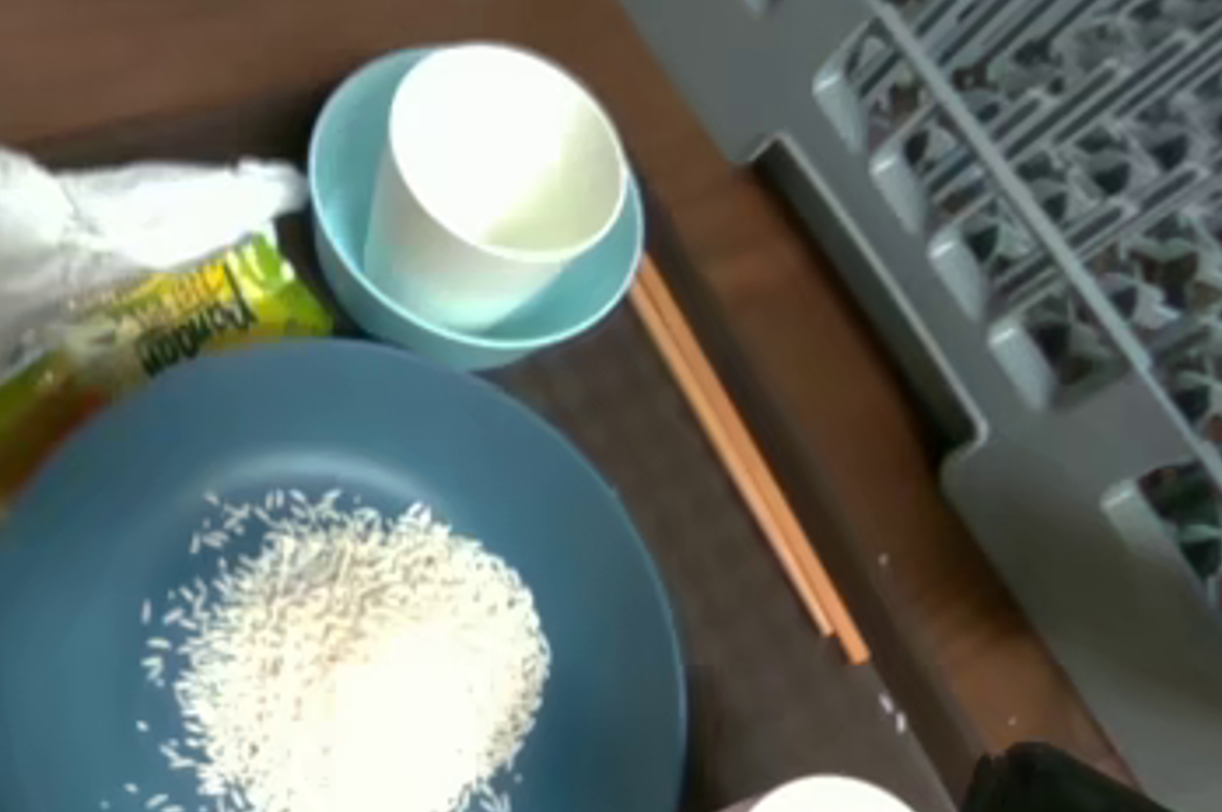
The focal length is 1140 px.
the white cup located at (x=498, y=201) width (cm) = 7
